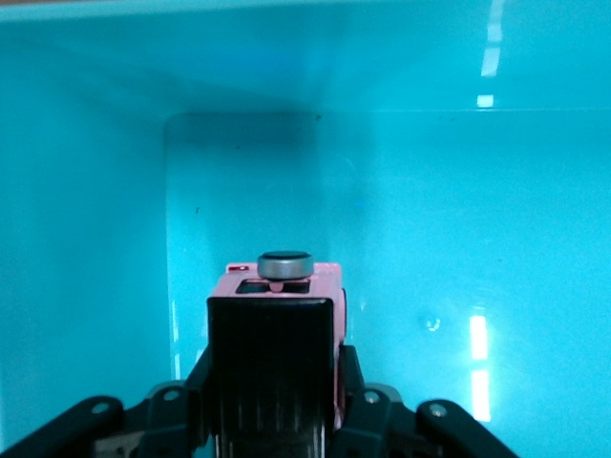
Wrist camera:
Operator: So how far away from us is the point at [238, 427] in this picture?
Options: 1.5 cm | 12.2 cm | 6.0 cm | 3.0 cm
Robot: 12.2 cm
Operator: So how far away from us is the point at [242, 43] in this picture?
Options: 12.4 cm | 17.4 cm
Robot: 12.4 cm
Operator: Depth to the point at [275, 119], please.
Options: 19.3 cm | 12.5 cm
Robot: 19.3 cm
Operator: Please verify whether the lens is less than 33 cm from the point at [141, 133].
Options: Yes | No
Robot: Yes
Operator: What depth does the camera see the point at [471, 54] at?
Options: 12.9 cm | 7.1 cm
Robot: 12.9 cm
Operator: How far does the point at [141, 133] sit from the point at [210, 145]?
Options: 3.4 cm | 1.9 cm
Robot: 3.4 cm
